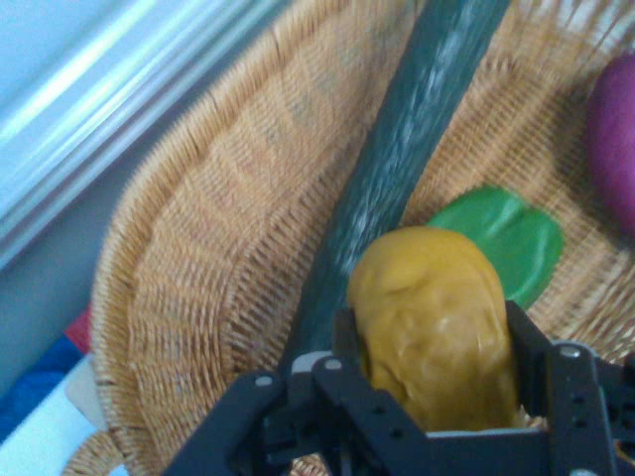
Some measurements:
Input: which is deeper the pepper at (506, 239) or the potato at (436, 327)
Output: Probably the pepper.
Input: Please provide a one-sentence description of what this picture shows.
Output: A black gripper is positioned around a yellow-brown, potato-like object in a woven basket that also contains a long dark green cucumber-like item, a glossy green item and a purple item.
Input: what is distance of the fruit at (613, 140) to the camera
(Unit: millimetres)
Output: Roughly 320 mm from the viewpoint.
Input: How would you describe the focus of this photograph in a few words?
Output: Soft and slightly blurry
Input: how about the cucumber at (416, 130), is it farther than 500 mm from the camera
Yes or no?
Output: no
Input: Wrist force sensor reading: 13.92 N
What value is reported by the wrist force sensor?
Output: The wrist force sensor reports 13.92 N.
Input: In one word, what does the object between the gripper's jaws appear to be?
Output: Potato
